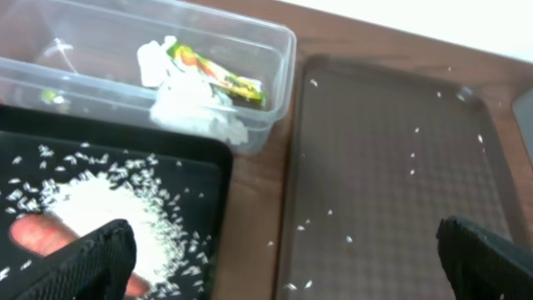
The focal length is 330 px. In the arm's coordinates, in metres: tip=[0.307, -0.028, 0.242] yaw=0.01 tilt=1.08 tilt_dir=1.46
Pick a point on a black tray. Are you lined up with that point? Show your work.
Black tray: at (4, 130)
Spot straight below the gripper: below the picture
Error right in the picture ≈ -0.245 m
Error up in the picture ≈ 0.154 m
Picture right, in the arm's axes = (cos(yaw), sin(yaw)) = (cos(0.01), sin(0.01)) = (1.000, 0.010)
Picture up, in the arm's axes = (-sin(yaw), cos(yaw)) = (-0.010, 1.000)
Move = error right × picture right + error up × picture up = -0.245 × (1.000, 0.010) + 0.154 × (-0.010, 1.000) = (-0.247, 0.152) m
Goal = tip + move = (0.307, -0.028) + (-0.247, 0.152) = (0.060, 0.124) m
Length of the move = √((-0.247)² + 0.152²) = 0.290 m
Lined up (within 0.02 m)? 0.290 ≥ 0.02, so no
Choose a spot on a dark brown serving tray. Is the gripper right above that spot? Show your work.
Dark brown serving tray: at (365, 103)
Spot straight below the gripper: below the picture
Error right in the picture ≈ 0.172 m
Error up in the picture ≈ 0.258 m
Picture right, in the arm's axes = (cos(yaw), sin(yaw)) = (cos(0.01), sin(0.01)) = (1.000, 0.010)
Picture up, in the arm's axes = (-sin(yaw), cos(yaw)) = (-0.010, 1.000)
Move = error right × picture right + error up × picture up = 0.172 × (1.000, 0.010) + 0.258 × (-0.010, 1.000) = (0.169, 0.260) m
Goal = tip + move = (0.307, -0.028) + (0.169, 0.260) = (0.476, 0.232) m
Length of the move = √(0.169² + 0.260²) = 0.310 m
Lined up (within 0.02 m)? 0.310 ≥ 0.02, so no
